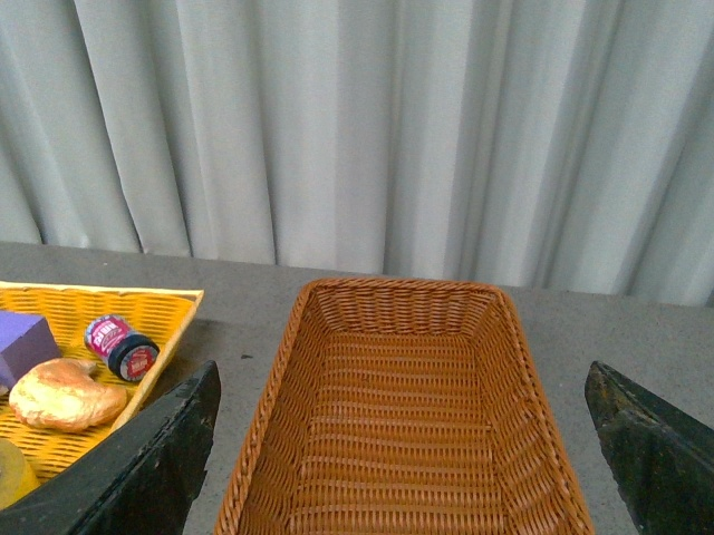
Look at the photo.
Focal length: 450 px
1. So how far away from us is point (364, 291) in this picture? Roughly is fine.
0.53m
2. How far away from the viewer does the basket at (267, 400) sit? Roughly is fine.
0.37m
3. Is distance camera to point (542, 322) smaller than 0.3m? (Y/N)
N
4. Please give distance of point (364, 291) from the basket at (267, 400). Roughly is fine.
0.20m
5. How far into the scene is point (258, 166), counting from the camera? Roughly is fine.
0.62m
